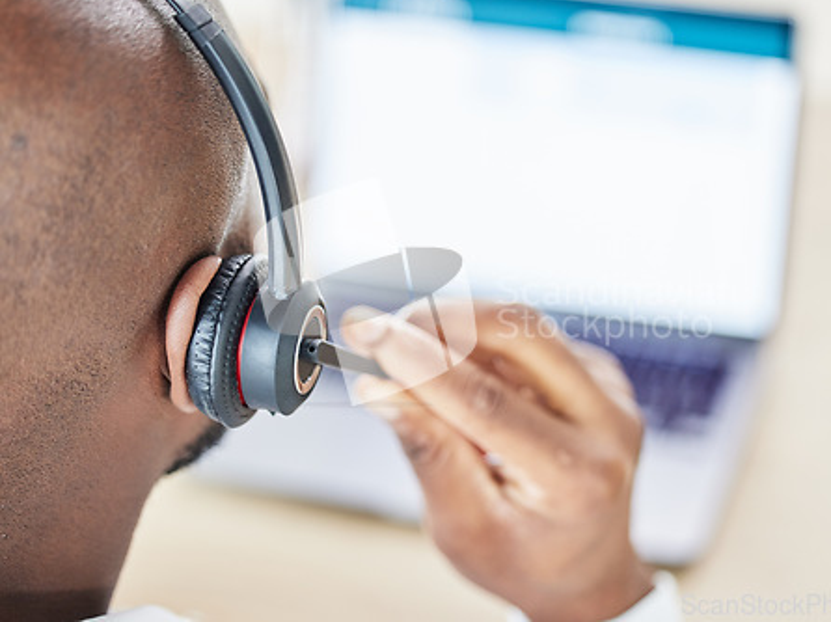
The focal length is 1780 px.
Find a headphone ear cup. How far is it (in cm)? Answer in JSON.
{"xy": [222, 341], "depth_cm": 60.8}
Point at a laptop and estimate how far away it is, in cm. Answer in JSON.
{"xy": [558, 215], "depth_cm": 116.5}
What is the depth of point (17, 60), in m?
0.538
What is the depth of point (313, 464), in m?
0.966
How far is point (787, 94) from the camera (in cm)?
112.8
